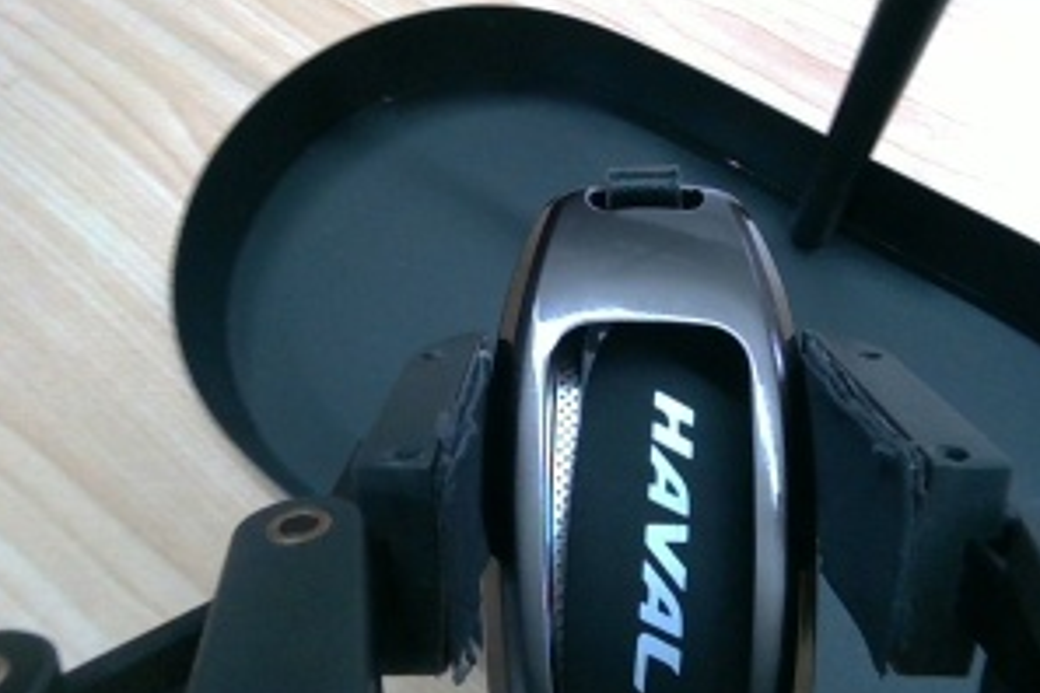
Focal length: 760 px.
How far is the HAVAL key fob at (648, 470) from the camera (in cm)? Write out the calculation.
Actual size ≈ 3.5 cm
Edges: (495, 470), (793, 470)
Size in the image = 793 − 495 = 298 px
Distance from the camera = focal length × actual size ÷ size in the image = 760 × 3.5 ÷ 298 = 8.9 cm
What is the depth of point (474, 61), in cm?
24.6
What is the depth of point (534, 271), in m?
0.101
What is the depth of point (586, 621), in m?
0.086
